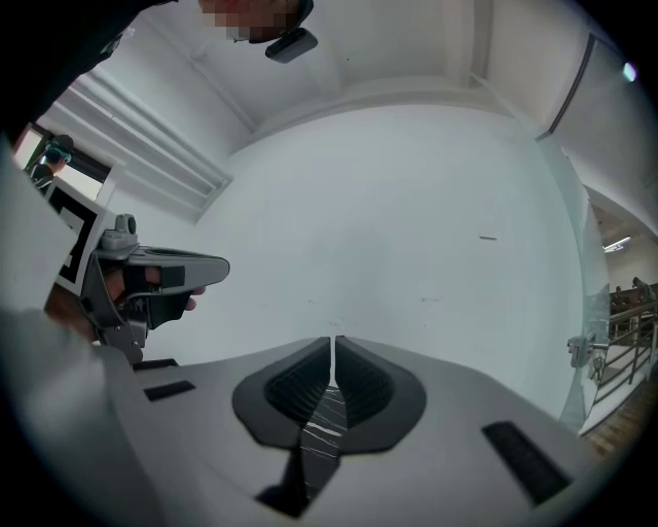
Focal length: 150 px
Prompt: I need to know: is the white wall seen at (412,206) over 1000 mm from the camera? (Y/N)
Response: N

Prompt: I need to know: is point (404,345) over 900 mm from the camera? (Y/N)
Response: N

Prompt: I need to know: is point (334,332) over 1000 mm from the camera? (Y/N)
Response: N

Prompt: I need to know: is point (358,313) over 300 mm from the camera? (Y/N)
Response: Y

Prompt: I need to know: is point (210,192) over 500 mm from the camera? (Y/N)
Response: Y

Prompt: I need to know: is point (389,311) over 800 mm from the camera? (Y/N)
Response: N

